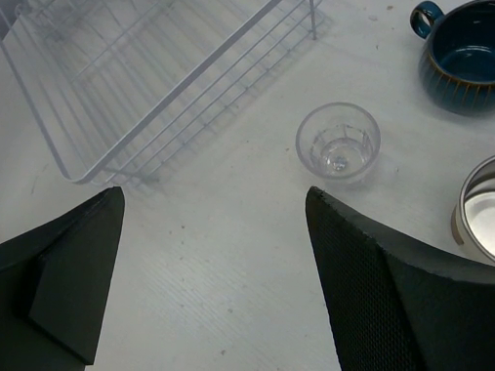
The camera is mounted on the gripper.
**Question:** If the rack at pixel (165,7) were slid straight up to the top edge of the photo, would it still be in the right half?
**Answer:** no

**Question:** Is the statement 'the dark blue cup is to the right of the gripper, as the camera sees it' true or false?
**Answer:** true

**Question:** Panning which way, right or left, would bring the dark blue cup through the centre of the view before it exits?
**Answer:** right

